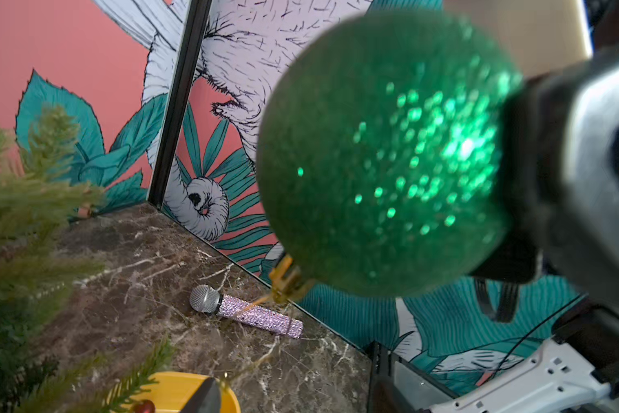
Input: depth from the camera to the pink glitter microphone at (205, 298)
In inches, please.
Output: ~21.0 inches
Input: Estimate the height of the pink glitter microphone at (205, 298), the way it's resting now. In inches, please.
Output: ~1.9 inches
